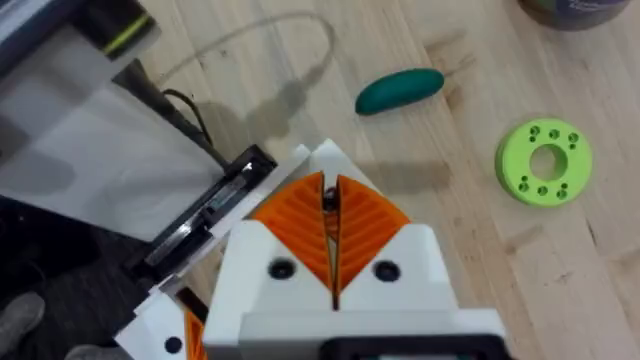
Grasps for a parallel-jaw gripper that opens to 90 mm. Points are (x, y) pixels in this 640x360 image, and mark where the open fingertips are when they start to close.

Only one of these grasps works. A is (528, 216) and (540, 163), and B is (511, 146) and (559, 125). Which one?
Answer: A

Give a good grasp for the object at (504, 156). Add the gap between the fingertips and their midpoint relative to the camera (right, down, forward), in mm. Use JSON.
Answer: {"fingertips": [[531, 110], [538, 161]], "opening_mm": 53, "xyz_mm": [216, -40, 374]}

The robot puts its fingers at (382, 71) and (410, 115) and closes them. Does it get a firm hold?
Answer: Yes

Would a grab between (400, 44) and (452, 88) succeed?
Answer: No

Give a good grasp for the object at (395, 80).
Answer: [[388, 67], [402, 117]]

